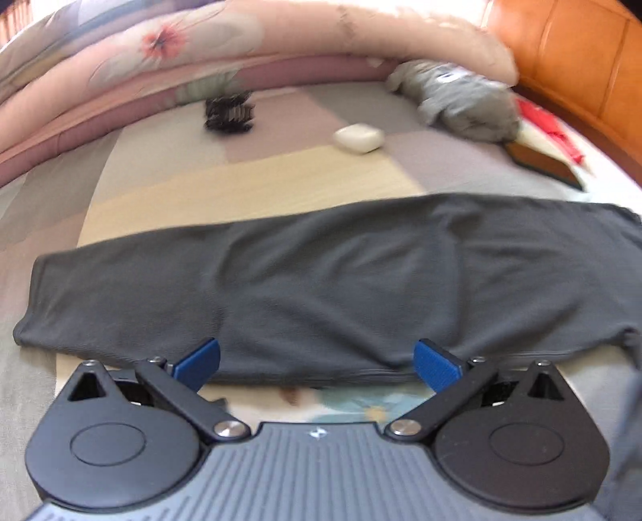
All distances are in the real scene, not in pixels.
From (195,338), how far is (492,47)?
36.00 inches

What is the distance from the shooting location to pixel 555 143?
0.423 meters

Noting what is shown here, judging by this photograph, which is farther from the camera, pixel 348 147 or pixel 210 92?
pixel 210 92

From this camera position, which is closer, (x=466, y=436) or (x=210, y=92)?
(x=466, y=436)

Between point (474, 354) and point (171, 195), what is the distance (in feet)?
0.989

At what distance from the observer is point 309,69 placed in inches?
18.67

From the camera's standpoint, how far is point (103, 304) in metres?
0.182

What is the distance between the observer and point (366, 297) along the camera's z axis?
0.198 m

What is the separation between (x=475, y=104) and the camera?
33.5 cm

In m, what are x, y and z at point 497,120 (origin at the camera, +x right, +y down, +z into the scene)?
(0.273, -0.227, 0.353)

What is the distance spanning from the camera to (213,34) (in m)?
0.352

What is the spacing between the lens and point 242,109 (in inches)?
14.08

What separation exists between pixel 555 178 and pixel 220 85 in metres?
0.578

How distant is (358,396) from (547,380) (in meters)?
0.109

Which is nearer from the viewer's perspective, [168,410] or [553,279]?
[168,410]

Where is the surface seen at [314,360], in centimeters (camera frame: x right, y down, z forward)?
(-0.2, 5.2, 16.7)

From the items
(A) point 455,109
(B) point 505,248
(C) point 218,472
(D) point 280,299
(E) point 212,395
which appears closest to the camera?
(C) point 218,472

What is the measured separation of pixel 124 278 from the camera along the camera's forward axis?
0.651ft

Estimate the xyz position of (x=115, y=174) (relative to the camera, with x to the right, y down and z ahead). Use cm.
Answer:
(-26.3, -12.4, 31.0)

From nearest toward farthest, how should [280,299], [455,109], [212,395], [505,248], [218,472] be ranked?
[218,472] < [212,395] < [280,299] < [505,248] < [455,109]

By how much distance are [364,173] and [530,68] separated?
865mm

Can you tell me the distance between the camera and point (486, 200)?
26.4cm

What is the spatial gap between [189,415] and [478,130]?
46.4 cm
